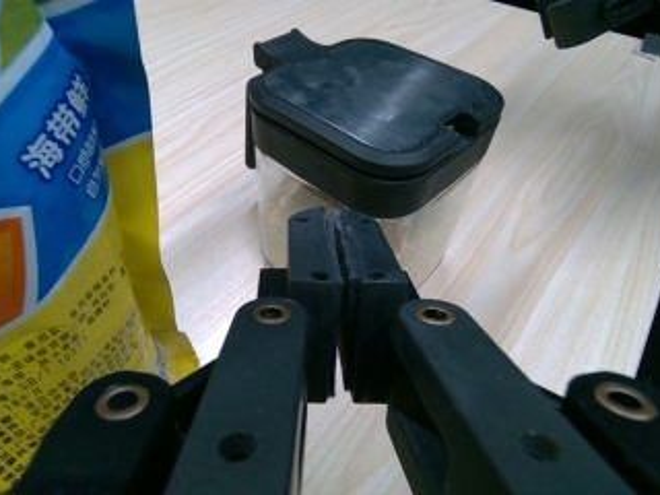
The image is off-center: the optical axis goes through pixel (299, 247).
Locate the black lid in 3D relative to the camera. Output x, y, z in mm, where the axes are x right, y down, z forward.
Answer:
(23, -51, 151)
